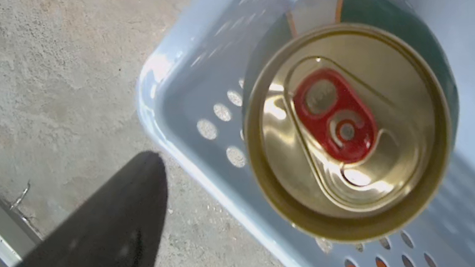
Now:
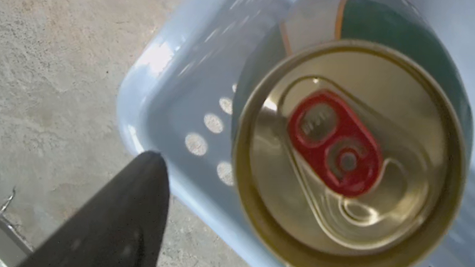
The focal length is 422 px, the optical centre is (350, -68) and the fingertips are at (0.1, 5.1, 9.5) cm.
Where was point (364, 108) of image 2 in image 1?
[361, 85]
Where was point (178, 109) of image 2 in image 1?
[189, 99]
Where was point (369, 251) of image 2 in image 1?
[365, 214]
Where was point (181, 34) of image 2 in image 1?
[194, 27]
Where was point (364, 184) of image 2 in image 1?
[361, 151]
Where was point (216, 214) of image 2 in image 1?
[227, 190]
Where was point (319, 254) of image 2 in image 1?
[321, 217]
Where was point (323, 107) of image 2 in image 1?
[324, 83]
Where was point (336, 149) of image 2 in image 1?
[336, 120]
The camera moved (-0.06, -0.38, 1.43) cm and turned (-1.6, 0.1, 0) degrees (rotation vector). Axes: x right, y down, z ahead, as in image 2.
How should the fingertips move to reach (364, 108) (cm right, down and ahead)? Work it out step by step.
Match in image 1: (361, 85)
Lens distortion: small
Corrected for the turn = (361, 85) rotated by (1.6, -0.1, 0) degrees = (360, 72)
Disparity in y = 72 - 108 = -36 px
Pixels from centre = 72 - (-68) = 140 px
Depth = (focal length * move down - pixels from centre * move ahead) / disparity = (422 * (-0.38) - 140 * 1.43) / (-36) = (-160.36 - 200.2) / (-36) = -360.56 / (-36) = 10.0 cm
Right of the camera ~ 0.3 cm
Down from the camera ~ 3.9 cm
Offset = (right, down, depth) - fingertips = (0.3, 3.9, 10.0) - (0.1, 5.1, 9.5) = (0.2, -1.2, 0.5) cm
Would closing now pinch that exact spot? maybe
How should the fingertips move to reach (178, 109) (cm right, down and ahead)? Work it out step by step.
Match in image 1: (189, 99)
Lens distortion: small
Corrected for the turn = (189, 99) rotated by (1.6, -0.1, 0) degrees = (190, 86)
Disparity in y = 86 - 109 = -23 px
Pixels from centre = 86 - (-68) = 154 px
Depth = (focal length * move down - pixels from centre * move ahead) / disparity = (422 * (-0.38) - 154 * 1.43) / (-23) = (-160.36 - 220.22) / (-23) = -380.58 / (-23) = 16.5 cm
Right of the camera ~ -6.7 cm
Down from the camera ~ 6.4 cm
Offset = (right, down, depth) - fingertips = (-6.7, 6.4, 16.5) - (0.1, 5.1, 9.5) = (-6.8, 1.3, 7.0) cm
Would closing now pinch that exact spot? no
